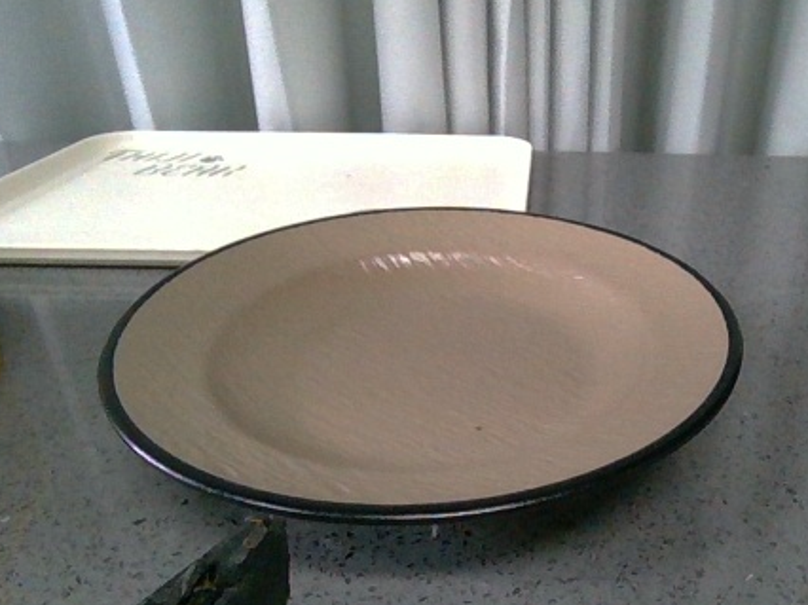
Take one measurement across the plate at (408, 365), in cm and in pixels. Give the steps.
True size ≈ 21.1 cm
Edges: (101, 365), (738, 365)
Size in pixels = 738 − 101 = 637 px
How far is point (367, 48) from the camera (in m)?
0.671
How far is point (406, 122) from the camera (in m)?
0.677
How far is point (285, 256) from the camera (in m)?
0.333
